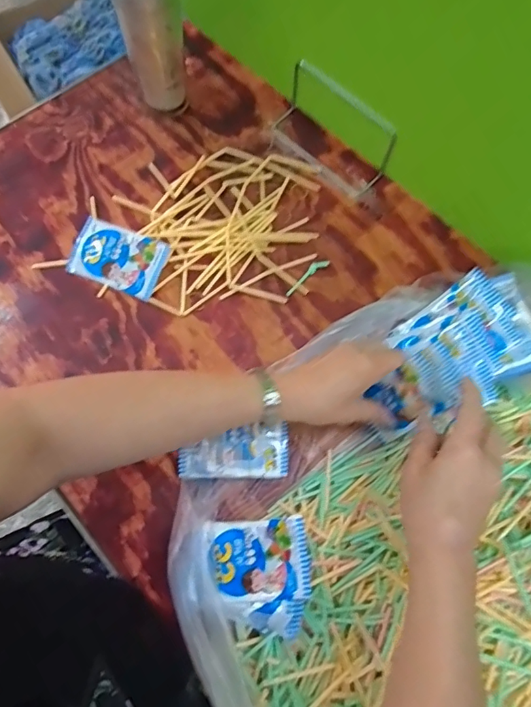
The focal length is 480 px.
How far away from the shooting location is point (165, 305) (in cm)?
53.7

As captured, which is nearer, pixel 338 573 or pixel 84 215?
pixel 338 573

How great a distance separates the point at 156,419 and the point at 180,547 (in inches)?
5.71

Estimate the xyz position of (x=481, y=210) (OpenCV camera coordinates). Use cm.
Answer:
(45.3, -29.9, 100.4)

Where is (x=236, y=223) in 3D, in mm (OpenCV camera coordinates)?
(-33, -150, 551)

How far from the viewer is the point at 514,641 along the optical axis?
0.384 metres

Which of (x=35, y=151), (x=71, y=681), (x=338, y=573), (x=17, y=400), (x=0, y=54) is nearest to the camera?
(x=71, y=681)

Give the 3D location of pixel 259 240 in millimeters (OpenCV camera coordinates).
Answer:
(-7, -132, 557)

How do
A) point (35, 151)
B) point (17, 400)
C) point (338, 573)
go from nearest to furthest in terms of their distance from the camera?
point (17, 400) < point (338, 573) < point (35, 151)

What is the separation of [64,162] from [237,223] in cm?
23.0

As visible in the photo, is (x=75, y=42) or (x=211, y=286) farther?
(x=75, y=42)

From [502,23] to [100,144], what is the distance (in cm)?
71.5

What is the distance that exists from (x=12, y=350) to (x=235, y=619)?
357 millimetres

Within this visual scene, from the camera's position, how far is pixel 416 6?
0.792m

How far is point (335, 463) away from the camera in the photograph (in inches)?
19.04

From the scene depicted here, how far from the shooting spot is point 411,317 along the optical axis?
1.724ft

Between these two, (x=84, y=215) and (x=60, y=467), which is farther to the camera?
(x=84, y=215)

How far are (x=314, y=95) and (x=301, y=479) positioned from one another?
2.125 ft

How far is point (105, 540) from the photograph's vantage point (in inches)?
18.20

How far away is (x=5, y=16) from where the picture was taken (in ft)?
3.102

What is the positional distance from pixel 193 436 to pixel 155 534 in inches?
5.46

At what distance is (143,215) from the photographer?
0.569m

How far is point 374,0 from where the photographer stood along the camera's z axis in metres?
0.773
